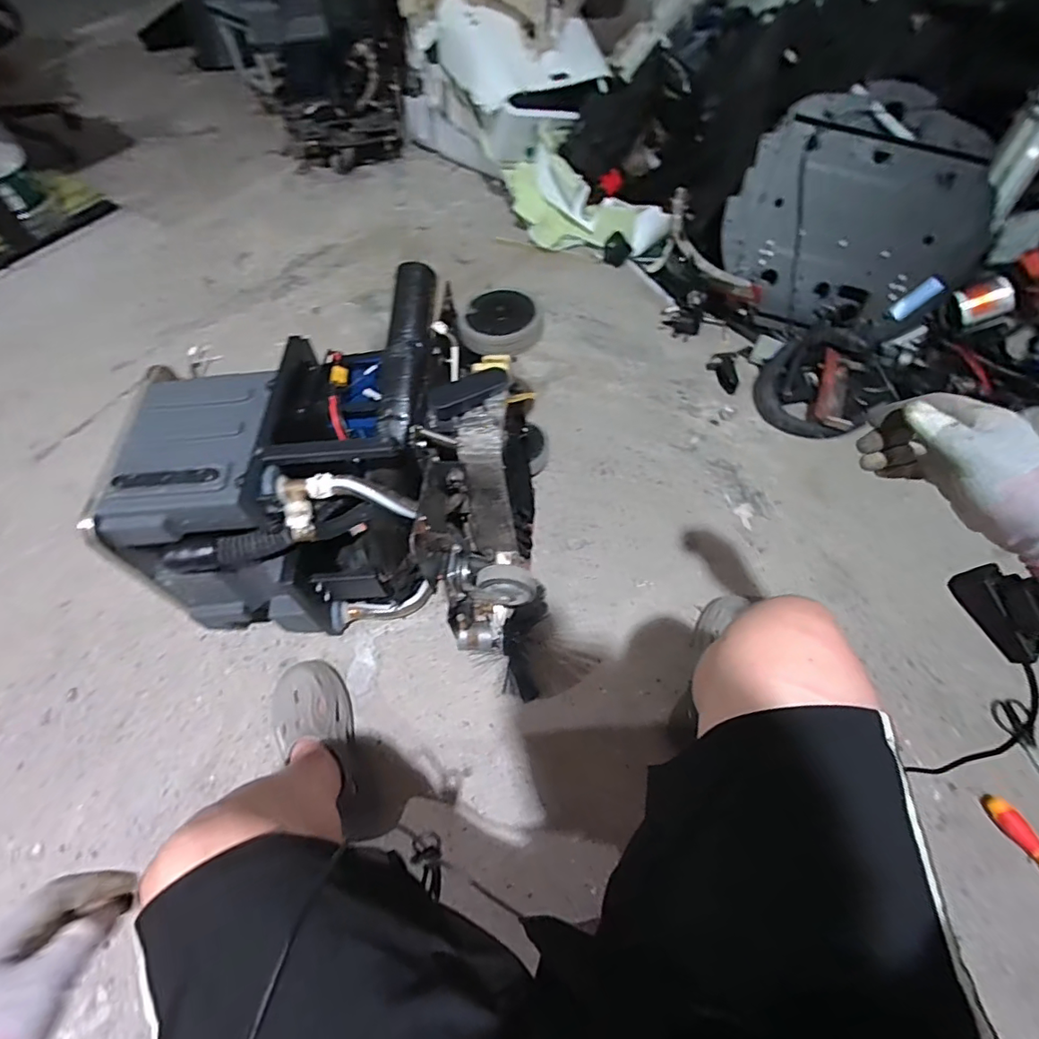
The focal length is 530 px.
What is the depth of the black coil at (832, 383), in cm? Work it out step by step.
Endpoints: (775, 429), (871, 350)
Physical span ≈ 28.0 cm
Span in pixels = √((871 - 775)² + (429 - 350)²) = 124 px
Depth = focal length · physical span / span in pixels = 530 · 28.0 / 124 = 119.7 cm
